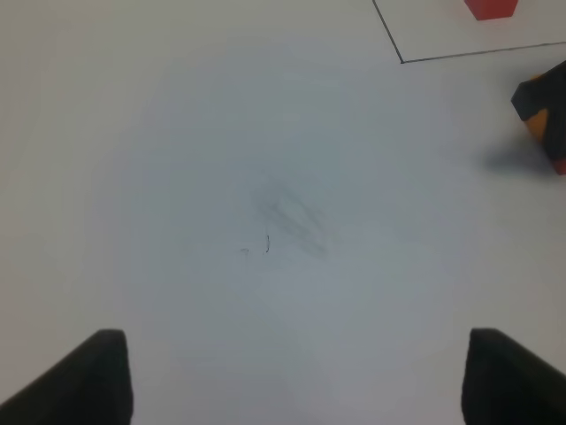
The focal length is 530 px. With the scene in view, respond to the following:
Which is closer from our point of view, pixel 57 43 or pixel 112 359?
pixel 112 359

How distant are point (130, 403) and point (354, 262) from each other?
0.29 m

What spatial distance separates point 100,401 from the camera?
10.3cm

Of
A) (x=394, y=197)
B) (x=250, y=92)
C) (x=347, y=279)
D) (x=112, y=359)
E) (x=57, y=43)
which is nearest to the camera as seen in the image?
(x=112, y=359)

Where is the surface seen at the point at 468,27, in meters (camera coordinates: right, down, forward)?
(0.185, -0.193, 0.556)

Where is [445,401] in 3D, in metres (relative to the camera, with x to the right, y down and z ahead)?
(0.101, 0.118, 0.346)

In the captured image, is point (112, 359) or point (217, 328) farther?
point (217, 328)

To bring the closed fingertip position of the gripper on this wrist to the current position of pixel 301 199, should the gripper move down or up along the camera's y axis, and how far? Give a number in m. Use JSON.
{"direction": "up", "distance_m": 0.043}

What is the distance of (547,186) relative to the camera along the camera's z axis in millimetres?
443

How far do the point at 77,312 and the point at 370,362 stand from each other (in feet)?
0.67

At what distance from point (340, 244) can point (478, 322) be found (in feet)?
0.37

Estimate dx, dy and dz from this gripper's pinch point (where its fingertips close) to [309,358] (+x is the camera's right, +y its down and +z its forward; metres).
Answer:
(0.011, 0.065, 0.236)

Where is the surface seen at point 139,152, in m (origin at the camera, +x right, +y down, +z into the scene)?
(-0.126, -0.053, 0.456)

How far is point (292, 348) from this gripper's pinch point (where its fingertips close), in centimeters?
24.7

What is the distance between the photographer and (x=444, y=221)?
0.42 meters

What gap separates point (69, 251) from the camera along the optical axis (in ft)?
1.32

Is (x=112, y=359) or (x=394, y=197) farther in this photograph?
(x=394, y=197)

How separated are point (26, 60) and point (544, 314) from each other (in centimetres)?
50.1

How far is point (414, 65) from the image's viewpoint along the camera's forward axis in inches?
20.60

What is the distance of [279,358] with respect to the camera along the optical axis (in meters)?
0.36

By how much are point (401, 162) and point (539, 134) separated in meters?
0.12

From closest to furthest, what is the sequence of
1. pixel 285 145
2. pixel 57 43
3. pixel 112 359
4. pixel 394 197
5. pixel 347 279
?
pixel 112 359, pixel 347 279, pixel 394 197, pixel 285 145, pixel 57 43

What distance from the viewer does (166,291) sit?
1.263 feet

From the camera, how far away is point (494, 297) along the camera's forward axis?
38.6cm

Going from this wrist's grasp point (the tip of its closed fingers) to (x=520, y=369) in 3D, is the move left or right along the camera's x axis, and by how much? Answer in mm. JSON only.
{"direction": "right", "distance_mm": 39}

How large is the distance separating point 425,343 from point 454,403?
0.04 meters

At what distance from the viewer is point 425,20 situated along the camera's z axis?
0.56 m
